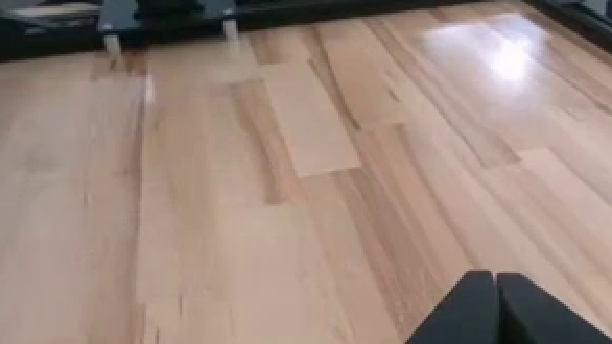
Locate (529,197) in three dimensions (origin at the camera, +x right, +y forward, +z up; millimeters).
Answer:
(132, 389, -15)

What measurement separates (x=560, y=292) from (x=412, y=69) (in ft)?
1.030

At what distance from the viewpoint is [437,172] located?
42.7 cm

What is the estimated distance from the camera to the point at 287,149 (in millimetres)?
481

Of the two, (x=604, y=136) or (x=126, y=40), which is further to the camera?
(x=126, y=40)

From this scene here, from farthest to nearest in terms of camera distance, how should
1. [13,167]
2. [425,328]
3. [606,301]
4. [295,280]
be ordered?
[13,167]
[295,280]
[606,301]
[425,328]

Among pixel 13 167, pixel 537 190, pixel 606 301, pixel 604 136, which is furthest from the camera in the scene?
pixel 13 167

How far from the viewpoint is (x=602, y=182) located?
0.393m

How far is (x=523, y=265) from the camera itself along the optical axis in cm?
33.5

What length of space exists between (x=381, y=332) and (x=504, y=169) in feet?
0.535

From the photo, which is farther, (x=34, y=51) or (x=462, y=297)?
(x=34, y=51)

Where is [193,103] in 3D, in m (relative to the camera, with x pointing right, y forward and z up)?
(-0.086, 0.571, 0.055)

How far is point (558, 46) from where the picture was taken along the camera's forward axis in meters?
0.608

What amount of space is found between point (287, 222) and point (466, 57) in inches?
11.27

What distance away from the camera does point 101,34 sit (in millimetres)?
689

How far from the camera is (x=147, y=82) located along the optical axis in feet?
2.030

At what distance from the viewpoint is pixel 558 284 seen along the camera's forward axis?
31.8 cm

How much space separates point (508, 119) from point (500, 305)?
0.418 metres

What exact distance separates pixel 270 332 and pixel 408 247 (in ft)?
0.289

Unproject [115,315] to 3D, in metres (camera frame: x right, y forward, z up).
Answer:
(-0.088, 0.345, -0.069)

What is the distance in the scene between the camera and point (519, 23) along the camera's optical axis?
0.674 meters

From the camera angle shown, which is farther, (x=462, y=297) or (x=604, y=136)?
(x=604, y=136)

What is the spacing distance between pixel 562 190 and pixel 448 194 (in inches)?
2.74
